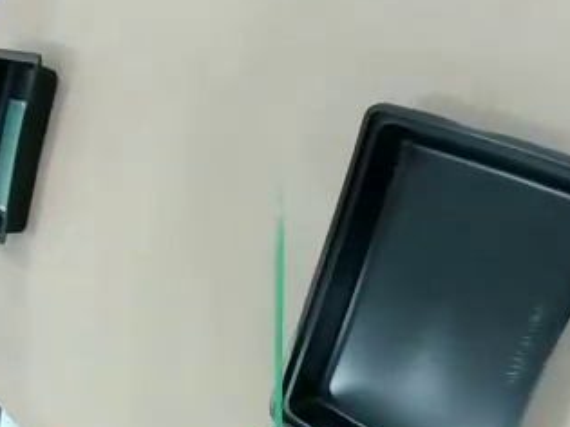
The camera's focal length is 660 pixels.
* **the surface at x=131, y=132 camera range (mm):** 523
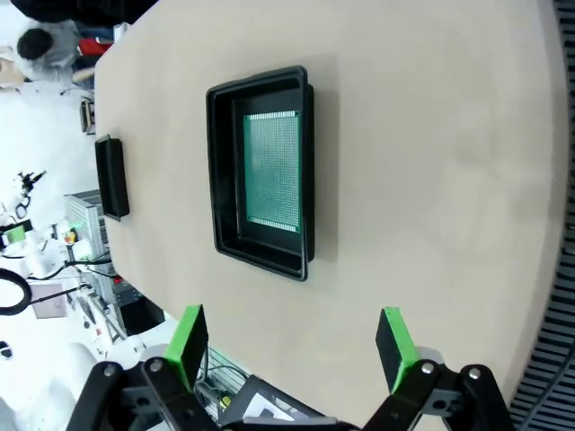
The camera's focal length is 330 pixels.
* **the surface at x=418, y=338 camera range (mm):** 254
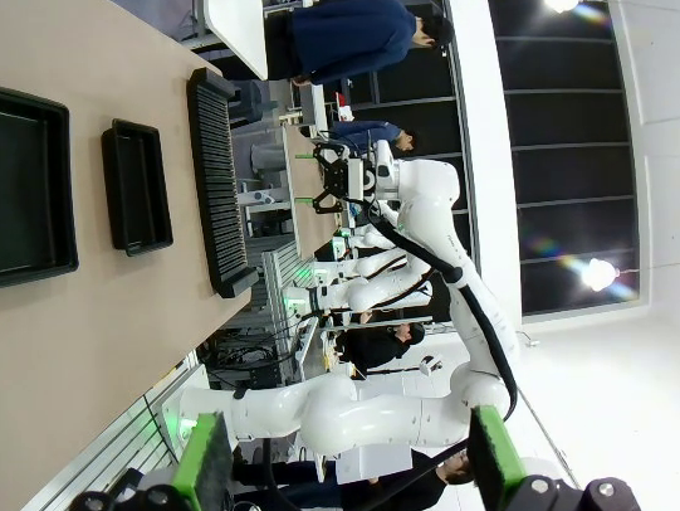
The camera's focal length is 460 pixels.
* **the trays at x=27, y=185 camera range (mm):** 403
